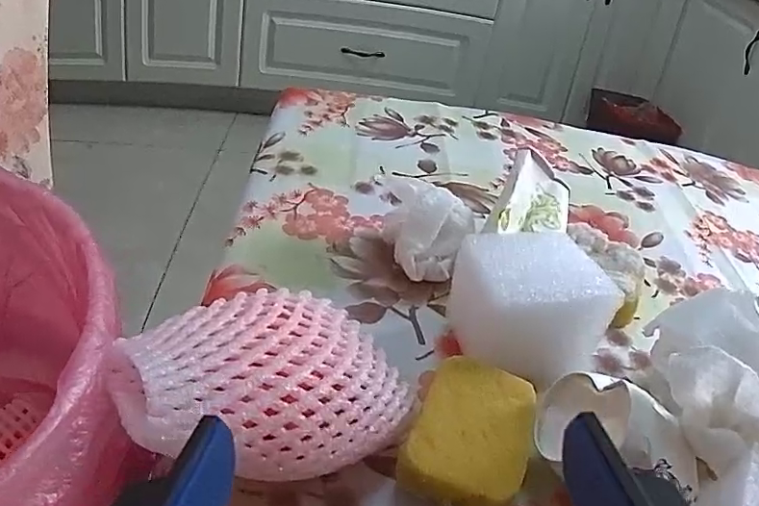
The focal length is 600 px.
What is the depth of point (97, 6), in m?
1.51
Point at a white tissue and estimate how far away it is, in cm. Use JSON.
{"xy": [426, 228], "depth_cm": 33.0}
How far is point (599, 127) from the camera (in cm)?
166.6
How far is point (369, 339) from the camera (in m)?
0.26
